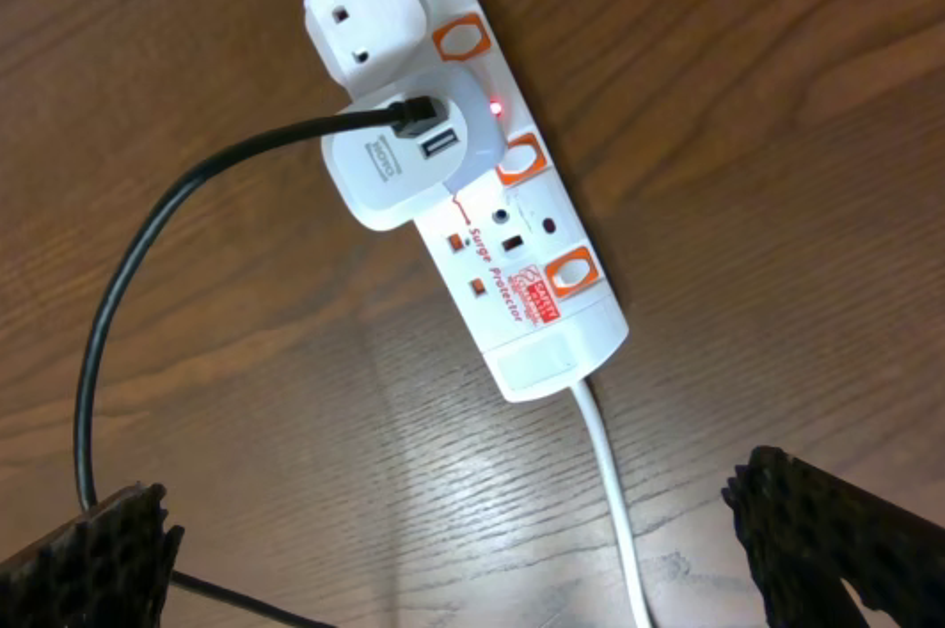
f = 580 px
(1) Moving forward 40 centimetres along where it's aimed, does the hand stay short of the power strip at [501, 231]? True or false?
Solution: False
(2) For this frame, decide whether the end effector is aligned with the power strip at [501, 231] to within 1.8 centimetres. True or false?
Solution: False
